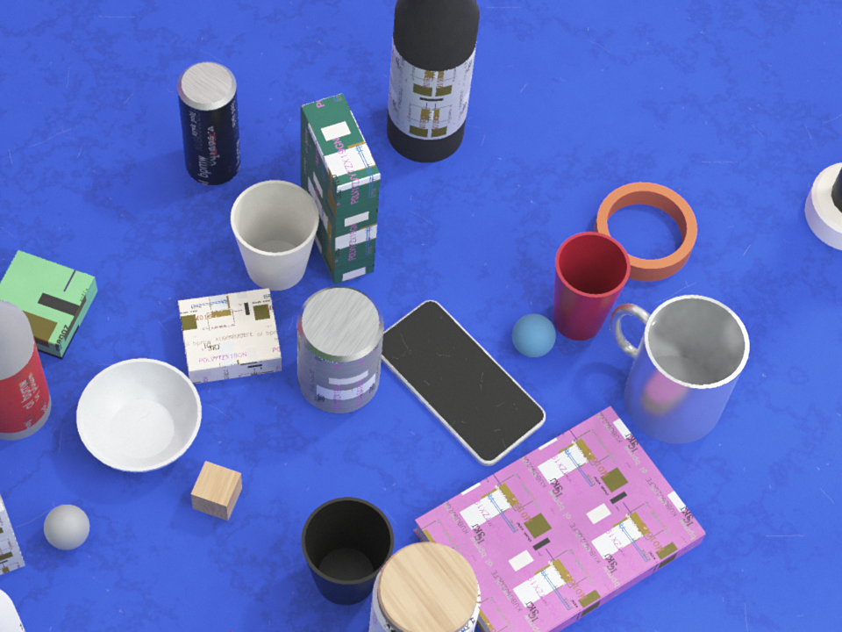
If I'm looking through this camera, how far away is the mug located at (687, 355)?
~1.67 m.
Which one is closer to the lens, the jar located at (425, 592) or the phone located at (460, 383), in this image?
The jar.
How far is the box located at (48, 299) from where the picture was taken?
~1.64 m.
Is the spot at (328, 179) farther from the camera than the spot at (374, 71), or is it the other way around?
The spot at (374, 71).
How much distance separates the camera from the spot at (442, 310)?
~1.68 m.
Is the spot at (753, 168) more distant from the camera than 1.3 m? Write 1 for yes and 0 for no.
1
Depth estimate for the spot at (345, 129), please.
~1.58 m.
